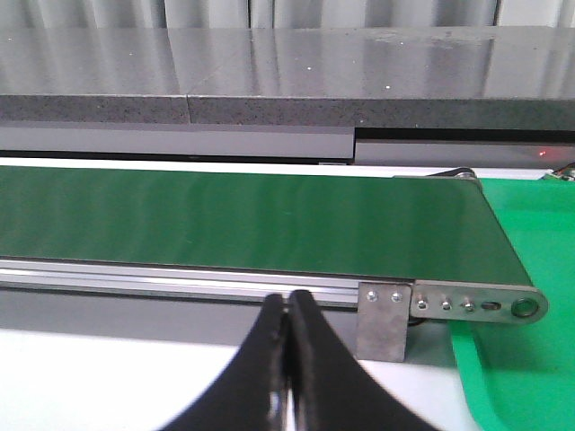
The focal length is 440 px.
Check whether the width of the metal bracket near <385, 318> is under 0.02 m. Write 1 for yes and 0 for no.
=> 0
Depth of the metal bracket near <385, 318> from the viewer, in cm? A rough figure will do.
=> About 30 cm
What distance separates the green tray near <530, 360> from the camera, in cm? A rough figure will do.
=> About 31 cm
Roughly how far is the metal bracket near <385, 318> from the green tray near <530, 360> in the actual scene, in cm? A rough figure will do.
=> About 11 cm
